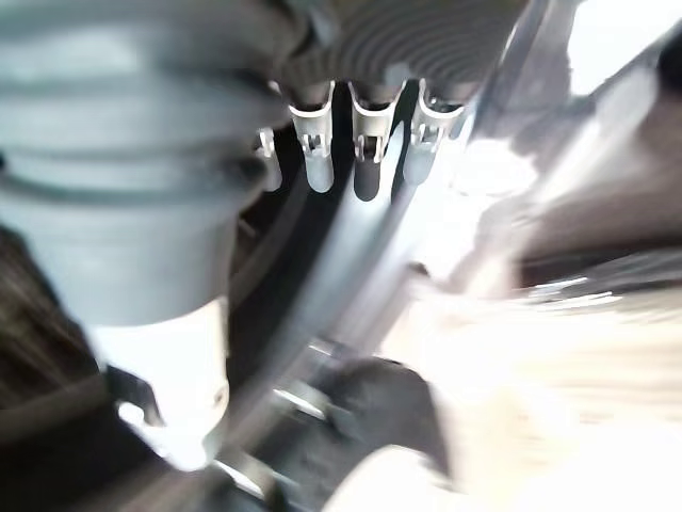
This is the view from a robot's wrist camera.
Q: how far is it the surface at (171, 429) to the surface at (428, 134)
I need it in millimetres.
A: Approximately 128 mm.
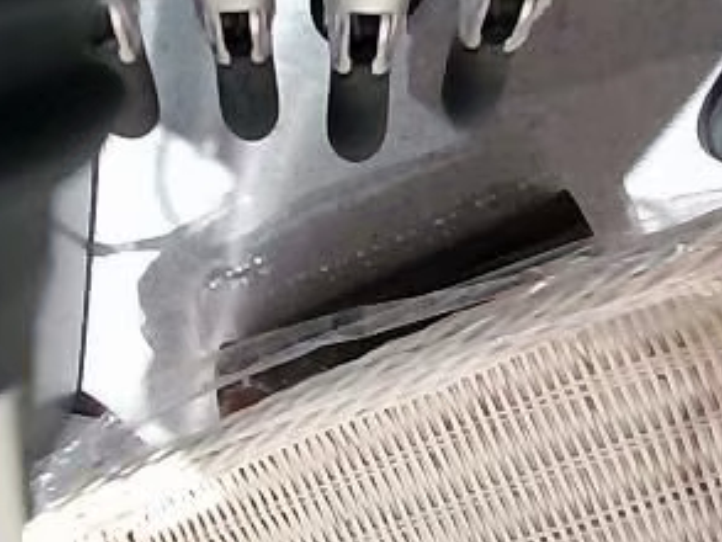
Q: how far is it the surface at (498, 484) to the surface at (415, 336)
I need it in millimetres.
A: Approximately 125 mm.
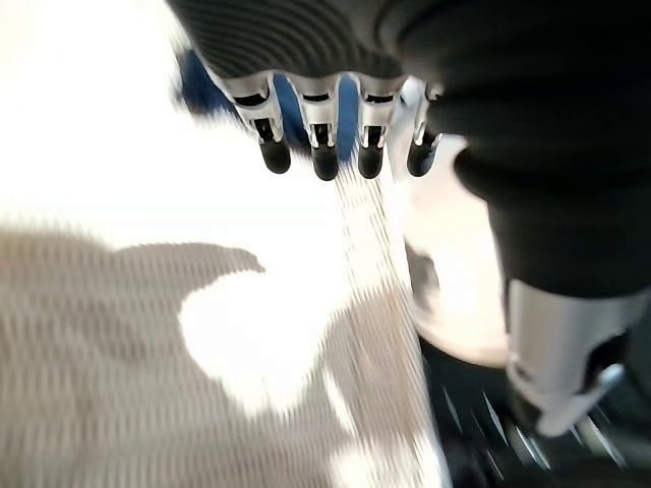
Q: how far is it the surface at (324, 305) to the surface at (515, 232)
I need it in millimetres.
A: Approximately 237 mm.
